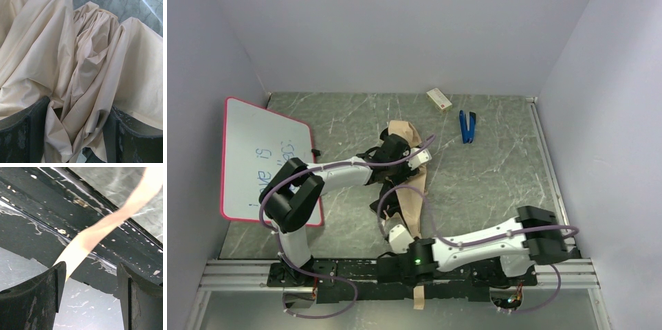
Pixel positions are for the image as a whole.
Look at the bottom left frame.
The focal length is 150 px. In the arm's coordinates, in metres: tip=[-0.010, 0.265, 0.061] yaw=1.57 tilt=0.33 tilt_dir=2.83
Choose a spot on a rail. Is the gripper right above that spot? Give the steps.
Rail: pixel (18, 225)
Going straight down, the gripper lands at: (88, 241)
Offset right in the image ≈ -0.079 m
Offset up in the image ≈ 0.029 m
Image right, in the arm's axes = (cos(yaw), sin(yaw)) = (cos(1.57), sin(1.57)) = (0.001, 1.000)
Image up, in the arm's axes = (-sin(yaw), cos(yaw)) = (-1.000, 0.001)
Move = offset right * image right + offset up * image up = -0.079 * (0.001, 1.000) + 0.029 * (-1.000, 0.001) = (-0.029, -0.079) m
Target = tip + move = (-0.010, 0.265) + (-0.029, -0.079) = (-0.039, 0.186) m
Length of the move = sqrt((-0.029)^2 + (-0.079)^2) = 0.084 m
Lined up (within 0.02 m)? 0.084 >= 0.02, so no
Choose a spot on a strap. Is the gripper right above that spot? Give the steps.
Strap: pixel (113, 218)
Going straight down, the gripper lands at: (88, 241)
Offset right in the image ≈ 0.032 m
Offset up in the image ≈ 0.030 m
Image right, in the arm's axes = (cos(yaw), sin(yaw)) = (cos(1.57), sin(1.57)) = (0.001, 1.000)
Image up, in the arm's axes = (-sin(yaw), cos(yaw)) = (-1.000, 0.001)
Move = offset right * image right + offset up * image up = 0.032 * (0.001, 1.000) + 0.030 * (-1.000, 0.001) = (-0.030, 0.032) m
Target = tip + move = (-0.010, 0.265) + (-0.030, 0.032) = (-0.040, 0.297) m
Length of the move = sqrt((-0.030)^2 + 0.032^2) = 0.044 m
Lined up (within 0.02 m)? 0.044 >= 0.02, so no
